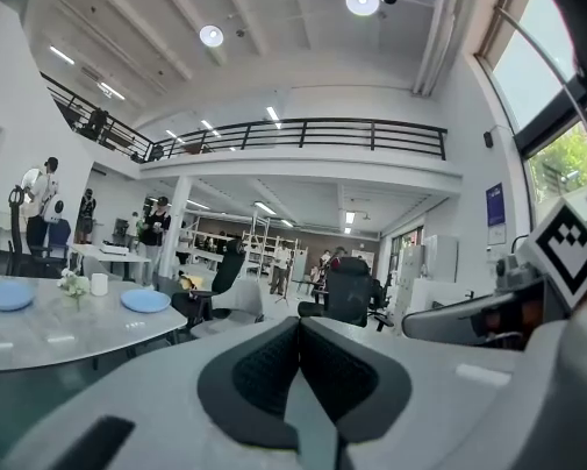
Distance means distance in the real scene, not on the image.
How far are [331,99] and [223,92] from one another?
312.9 centimetres

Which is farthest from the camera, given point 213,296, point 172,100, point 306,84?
point 172,100

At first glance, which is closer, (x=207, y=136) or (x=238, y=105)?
(x=207, y=136)

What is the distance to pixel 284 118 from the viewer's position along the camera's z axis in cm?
340.4

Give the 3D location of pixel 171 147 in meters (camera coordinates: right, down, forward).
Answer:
(-3.771, -2.680, 4.442)

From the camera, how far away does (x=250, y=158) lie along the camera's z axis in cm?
304.5

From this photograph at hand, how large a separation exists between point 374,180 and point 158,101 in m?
8.228

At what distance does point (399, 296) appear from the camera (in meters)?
3.211

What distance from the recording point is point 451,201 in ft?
7.583

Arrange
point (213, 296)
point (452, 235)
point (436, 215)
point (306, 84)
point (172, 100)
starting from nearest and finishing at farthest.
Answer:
1. point (213, 296)
2. point (452, 235)
3. point (436, 215)
4. point (306, 84)
5. point (172, 100)

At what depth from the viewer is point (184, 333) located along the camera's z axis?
1.507m

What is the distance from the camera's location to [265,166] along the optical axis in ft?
9.830

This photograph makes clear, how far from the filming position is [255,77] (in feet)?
12.128

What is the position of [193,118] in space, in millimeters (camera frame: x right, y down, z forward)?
(-4096, -4732, 5792)

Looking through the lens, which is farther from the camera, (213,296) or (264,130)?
(264,130)

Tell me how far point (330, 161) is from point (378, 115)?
1.584 meters

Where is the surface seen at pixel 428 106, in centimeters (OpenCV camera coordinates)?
(278.9, -266.4, 256.8)

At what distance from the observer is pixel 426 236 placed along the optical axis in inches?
127.35

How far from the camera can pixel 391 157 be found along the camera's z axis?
2.383 m

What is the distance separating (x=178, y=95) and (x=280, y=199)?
17.395 feet

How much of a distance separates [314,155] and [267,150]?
0.866m

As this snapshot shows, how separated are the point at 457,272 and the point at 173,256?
17.544 feet

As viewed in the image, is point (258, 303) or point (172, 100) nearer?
point (258, 303)
